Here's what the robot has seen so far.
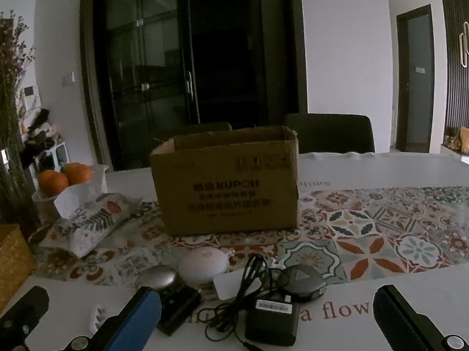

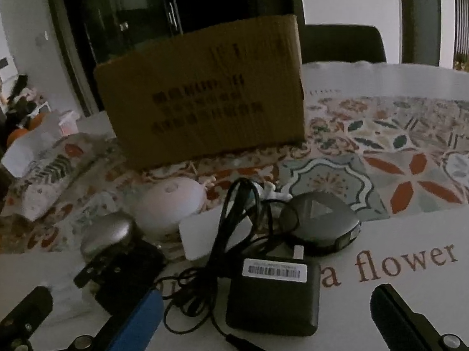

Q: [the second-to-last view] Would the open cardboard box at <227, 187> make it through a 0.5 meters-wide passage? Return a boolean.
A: true
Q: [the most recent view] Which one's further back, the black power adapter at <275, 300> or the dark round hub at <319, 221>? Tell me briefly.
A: Farther: the dark round hub
